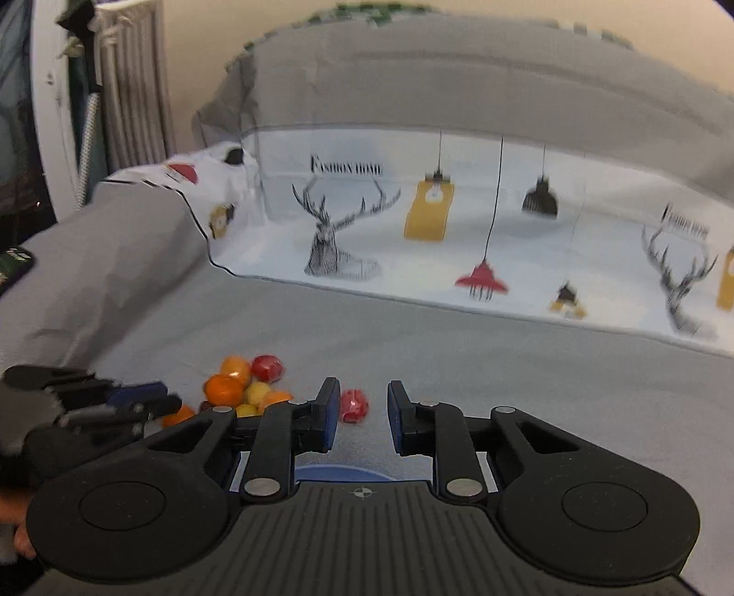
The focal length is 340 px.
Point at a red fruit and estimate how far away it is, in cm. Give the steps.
Location: (269, 369)
Edges: (251, 364), (283, 372)
Size in the image = sqrt((283 - 251)^2 + (372 - 364)^2) = 33 px
Real size ≈ 3.6 cm
Distance from the camera = focal length * real size / size in the image = 340 * 3.6 / 33 = 37.1 cm
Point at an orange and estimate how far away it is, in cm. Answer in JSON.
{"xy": [223, 389], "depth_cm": 30.0}
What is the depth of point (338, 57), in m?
0.472
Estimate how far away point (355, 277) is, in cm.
52.0
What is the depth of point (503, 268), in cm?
49.1
